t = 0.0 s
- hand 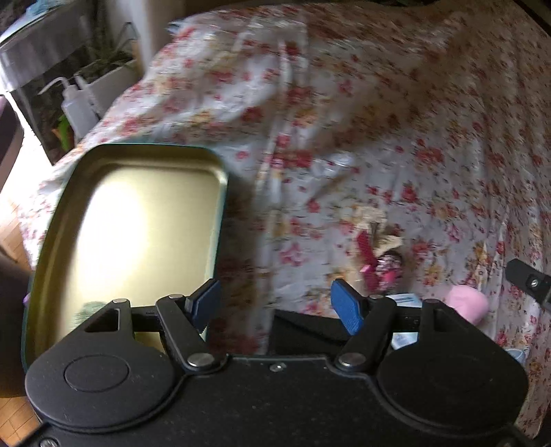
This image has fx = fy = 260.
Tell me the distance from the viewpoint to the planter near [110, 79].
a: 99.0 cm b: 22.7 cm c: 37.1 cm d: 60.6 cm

c

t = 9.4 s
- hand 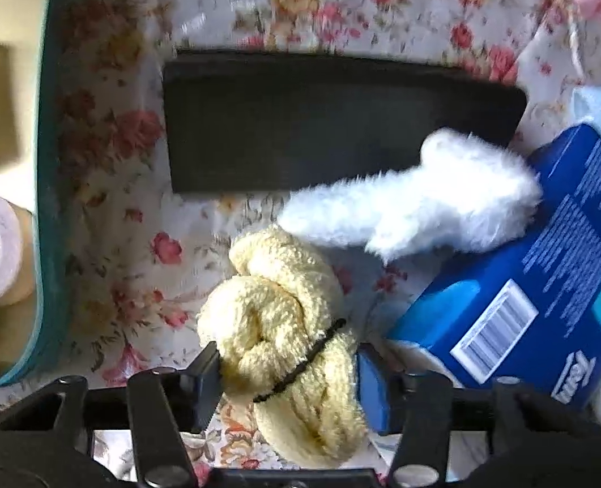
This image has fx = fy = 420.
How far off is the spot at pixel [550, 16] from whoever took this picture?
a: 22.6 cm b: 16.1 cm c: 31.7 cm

a

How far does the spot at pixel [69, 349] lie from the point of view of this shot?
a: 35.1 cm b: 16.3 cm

b

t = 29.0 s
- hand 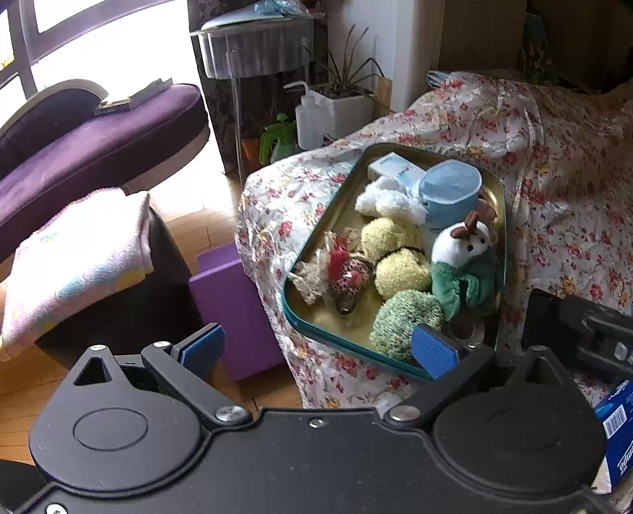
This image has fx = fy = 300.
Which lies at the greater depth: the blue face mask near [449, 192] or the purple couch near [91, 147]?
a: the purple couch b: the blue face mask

a

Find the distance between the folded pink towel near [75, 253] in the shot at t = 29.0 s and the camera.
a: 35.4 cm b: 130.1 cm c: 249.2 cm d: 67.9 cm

a

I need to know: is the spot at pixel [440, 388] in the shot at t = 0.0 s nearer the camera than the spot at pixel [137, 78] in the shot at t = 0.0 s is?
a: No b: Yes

b

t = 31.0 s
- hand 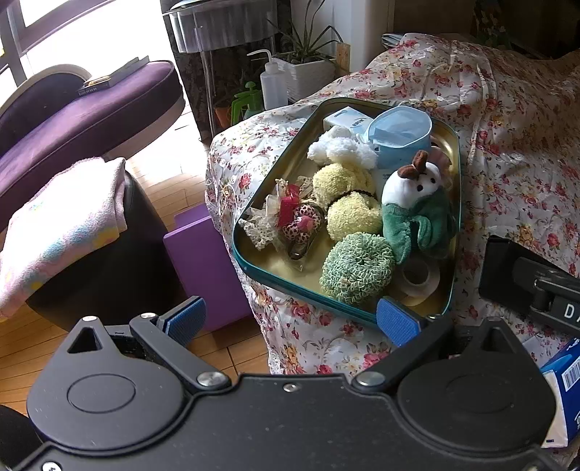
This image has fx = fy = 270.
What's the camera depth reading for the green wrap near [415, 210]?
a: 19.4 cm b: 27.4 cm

a

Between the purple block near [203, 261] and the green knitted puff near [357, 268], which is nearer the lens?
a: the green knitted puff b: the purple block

a

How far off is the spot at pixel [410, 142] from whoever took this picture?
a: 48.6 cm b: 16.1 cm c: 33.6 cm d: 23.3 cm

d

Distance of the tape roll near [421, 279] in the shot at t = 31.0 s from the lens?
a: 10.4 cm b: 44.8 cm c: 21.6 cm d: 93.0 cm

c

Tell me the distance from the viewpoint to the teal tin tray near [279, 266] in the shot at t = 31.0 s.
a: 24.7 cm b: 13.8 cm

a

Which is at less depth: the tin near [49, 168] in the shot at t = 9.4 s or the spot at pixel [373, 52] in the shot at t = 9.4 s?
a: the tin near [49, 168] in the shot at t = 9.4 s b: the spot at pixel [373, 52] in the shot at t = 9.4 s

a

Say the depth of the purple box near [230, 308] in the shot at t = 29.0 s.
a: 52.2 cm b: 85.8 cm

a

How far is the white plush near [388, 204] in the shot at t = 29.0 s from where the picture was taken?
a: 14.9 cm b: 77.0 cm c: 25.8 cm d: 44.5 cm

c

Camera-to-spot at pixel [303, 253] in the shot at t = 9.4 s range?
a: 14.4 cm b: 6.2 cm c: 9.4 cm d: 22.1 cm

a

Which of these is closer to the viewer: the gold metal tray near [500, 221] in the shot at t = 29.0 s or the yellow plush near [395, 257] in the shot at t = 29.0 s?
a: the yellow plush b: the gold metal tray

a

